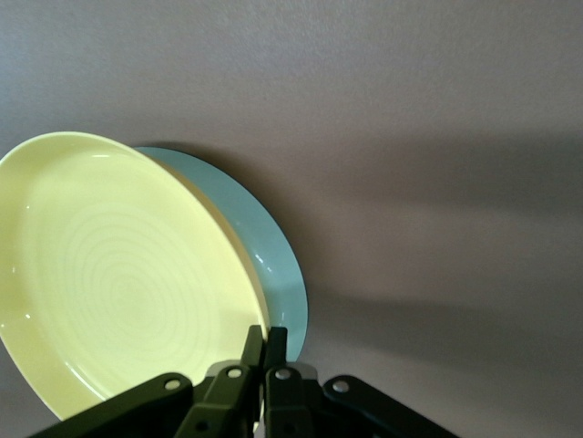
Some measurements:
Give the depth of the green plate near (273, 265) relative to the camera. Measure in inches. Depth: 7.1 inches.
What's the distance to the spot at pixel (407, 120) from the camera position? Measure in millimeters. 153 millimeters or so.
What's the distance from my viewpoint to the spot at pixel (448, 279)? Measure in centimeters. Looks like 17.1 centimeters.
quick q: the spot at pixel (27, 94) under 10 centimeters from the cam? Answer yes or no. no
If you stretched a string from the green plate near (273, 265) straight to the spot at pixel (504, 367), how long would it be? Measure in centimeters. Somewhere around 12.9 centimeters.
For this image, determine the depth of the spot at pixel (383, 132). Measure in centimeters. I'd estimate 15.7 centimeters.
